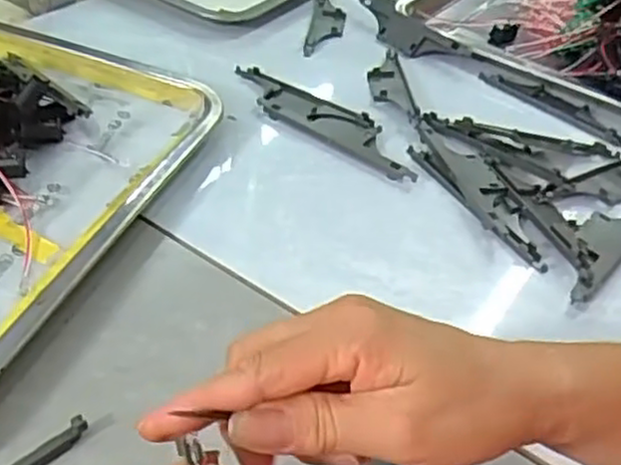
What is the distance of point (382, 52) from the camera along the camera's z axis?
2.196 ft

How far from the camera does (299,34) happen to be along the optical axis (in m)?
0.681

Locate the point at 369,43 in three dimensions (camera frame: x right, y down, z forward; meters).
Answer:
(0.055, -0.178, 0.682)

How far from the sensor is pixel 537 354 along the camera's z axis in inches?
11.50

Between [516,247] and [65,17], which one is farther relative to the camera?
[65,17]

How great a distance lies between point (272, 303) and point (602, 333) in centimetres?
19.6

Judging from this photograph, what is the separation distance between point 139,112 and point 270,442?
0.330 m

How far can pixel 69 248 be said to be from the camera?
42.4 centimetres

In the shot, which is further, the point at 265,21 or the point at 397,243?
the point at 265,21

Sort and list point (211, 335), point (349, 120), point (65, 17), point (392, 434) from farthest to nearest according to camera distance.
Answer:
point (65, 17), point (349, 120), point (211, 335), point (392, 434)

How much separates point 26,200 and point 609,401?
339mm

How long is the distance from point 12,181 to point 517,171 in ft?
1.136

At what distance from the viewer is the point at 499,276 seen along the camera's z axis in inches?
18.22

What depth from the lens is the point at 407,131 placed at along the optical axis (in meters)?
0.564

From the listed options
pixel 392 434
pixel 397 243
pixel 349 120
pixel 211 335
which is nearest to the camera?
pixel 392 434

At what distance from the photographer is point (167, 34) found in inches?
25.33

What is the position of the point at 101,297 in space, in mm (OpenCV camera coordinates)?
(-115, 35, 406)

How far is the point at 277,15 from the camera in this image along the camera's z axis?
2.242 feet

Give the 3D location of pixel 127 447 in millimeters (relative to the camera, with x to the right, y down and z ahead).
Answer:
(-85, 99, 345)

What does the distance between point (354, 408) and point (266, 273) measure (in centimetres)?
18.6

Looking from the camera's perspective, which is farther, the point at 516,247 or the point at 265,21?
the point at 265,21

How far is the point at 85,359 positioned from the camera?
373mm

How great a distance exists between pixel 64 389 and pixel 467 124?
354 millimetres
